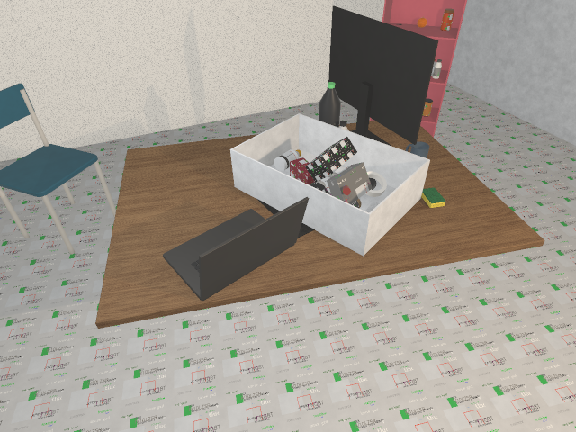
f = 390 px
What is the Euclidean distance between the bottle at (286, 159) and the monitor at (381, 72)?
1.7 ft.
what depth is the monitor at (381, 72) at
5.1 ft.
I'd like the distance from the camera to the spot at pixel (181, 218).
4.7 ft.
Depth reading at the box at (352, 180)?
4.3 ft.
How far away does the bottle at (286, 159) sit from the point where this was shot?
5.3 ft.
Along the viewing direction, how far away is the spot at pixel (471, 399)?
5.5 ft.
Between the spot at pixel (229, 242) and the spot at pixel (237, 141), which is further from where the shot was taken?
The spot at pixel (237, 141).
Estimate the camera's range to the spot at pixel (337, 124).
5.4 ft.
